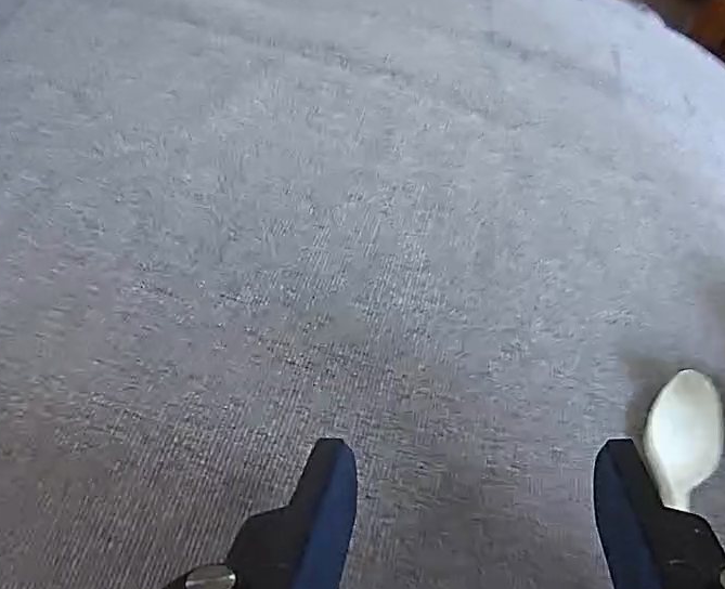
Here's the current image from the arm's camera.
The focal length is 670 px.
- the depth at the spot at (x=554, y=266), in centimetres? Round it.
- Looks like 27 cm.
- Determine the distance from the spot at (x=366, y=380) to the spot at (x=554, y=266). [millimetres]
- approx 111 mm
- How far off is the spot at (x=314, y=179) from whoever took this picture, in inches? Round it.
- That's 10 in.
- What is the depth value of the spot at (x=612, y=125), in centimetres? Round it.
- About 39 cm.
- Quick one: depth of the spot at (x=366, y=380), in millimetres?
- The spot at (x=366, y=380) sits about 201 mm away.
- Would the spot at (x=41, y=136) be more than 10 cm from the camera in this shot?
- yes
